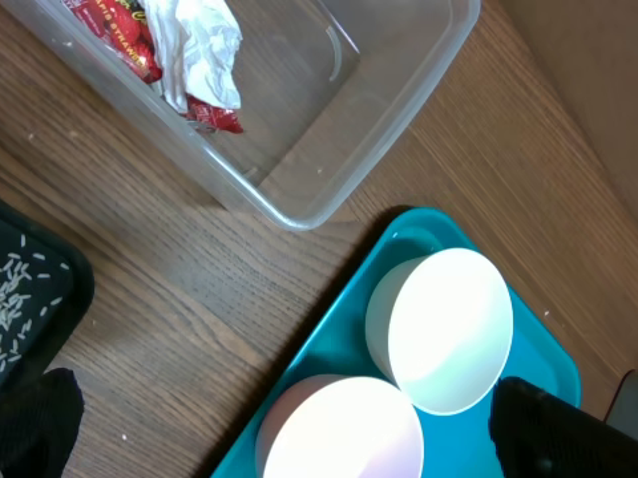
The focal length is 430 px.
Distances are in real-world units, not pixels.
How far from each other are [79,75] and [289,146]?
0.137 metres

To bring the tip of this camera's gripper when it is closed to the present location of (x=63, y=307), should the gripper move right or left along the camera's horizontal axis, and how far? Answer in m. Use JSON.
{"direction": "left", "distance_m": 0.135}

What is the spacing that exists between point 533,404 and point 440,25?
23.4 centimetres

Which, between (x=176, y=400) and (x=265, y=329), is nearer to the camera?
(x=176, y=400)

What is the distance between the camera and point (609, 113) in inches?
17.08

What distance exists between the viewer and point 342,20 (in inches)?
12.40

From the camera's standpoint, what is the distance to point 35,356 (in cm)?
22.2

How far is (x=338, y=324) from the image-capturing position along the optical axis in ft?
1.061

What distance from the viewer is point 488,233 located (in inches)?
15.84

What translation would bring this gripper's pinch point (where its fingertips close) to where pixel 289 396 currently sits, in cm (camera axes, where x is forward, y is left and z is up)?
(19.1, 1.2, -7.1)

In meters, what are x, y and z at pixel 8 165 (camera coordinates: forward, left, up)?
(0.220, 0.168, 0.040)

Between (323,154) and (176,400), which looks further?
(323,154)

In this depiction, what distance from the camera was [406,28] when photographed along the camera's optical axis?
283 mm

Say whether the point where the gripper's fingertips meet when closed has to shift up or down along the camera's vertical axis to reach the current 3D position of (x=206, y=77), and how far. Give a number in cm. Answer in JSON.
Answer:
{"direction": "up", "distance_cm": 12.0}

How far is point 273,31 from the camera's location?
0.963 ft

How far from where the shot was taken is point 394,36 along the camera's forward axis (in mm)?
296

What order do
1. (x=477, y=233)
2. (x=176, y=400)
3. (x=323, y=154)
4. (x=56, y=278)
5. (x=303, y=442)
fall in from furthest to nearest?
(x=477, y=233) > (x=323, y=154) > (x=303, y=442) > (x=176, y=400) > (x=56, y=278)

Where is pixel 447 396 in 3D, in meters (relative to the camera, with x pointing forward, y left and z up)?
(0.332, -0.096, -0.119)

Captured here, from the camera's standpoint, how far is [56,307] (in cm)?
22.8

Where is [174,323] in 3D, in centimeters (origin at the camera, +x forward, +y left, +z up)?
(26.6, 9.1, -5.3)

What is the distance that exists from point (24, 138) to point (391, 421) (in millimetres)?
293

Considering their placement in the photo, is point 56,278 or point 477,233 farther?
point 477,233

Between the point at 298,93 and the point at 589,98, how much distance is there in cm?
30.6

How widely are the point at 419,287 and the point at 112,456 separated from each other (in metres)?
0.239

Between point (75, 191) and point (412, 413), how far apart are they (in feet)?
0.851

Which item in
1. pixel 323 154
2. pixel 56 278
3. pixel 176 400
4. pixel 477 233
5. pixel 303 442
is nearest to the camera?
pixel 56 278

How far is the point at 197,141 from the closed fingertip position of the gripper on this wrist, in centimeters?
11.8
